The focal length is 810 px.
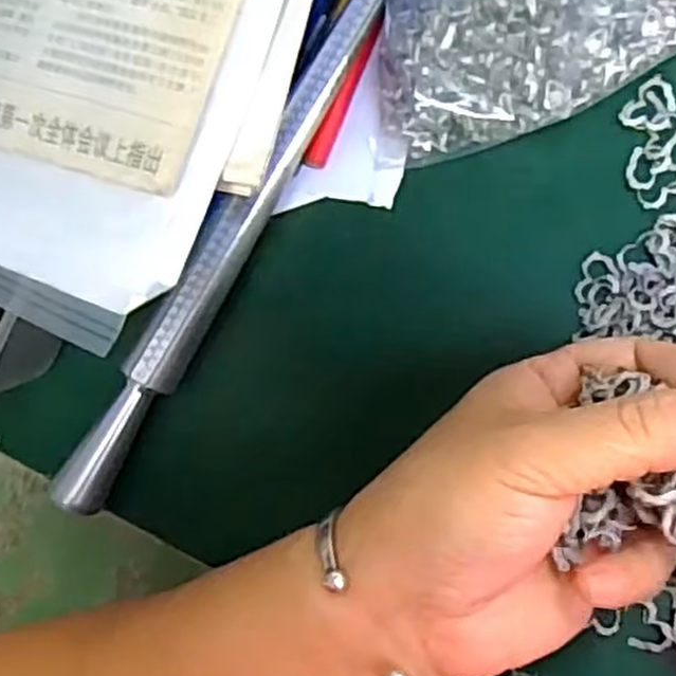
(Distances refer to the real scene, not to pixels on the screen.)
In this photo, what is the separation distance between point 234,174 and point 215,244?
0.079 meters

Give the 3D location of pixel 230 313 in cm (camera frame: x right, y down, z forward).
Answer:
(-4.3, -0.9, 33.5)

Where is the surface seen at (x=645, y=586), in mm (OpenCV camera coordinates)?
(79, 64, 200)

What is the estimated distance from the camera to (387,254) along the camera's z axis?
1.066 ft

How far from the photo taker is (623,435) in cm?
18.6

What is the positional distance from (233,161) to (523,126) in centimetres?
11.8

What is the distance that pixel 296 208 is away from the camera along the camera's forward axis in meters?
0.330

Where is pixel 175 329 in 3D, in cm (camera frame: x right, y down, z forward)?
(-6.3, -0.2, 32.1)

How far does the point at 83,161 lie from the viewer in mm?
247

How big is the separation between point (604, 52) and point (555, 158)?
0.129ft

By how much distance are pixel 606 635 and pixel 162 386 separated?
0.635ft

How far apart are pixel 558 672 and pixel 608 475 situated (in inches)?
5.14

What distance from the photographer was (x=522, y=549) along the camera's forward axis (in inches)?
7.63

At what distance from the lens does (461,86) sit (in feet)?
0.986

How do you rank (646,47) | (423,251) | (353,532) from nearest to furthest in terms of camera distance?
(353,532)
(646,47)
(423,251)

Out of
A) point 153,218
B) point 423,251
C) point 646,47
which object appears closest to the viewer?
point 153,218

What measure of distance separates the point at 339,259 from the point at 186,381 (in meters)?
0.079

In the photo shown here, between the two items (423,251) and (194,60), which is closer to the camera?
(194,60)

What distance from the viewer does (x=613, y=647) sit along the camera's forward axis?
0.277 metres

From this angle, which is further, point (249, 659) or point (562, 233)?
point (562, 233)

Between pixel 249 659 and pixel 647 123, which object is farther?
pixel 647 123

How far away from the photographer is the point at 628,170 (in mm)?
298

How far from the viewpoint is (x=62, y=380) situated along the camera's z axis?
36.1cm
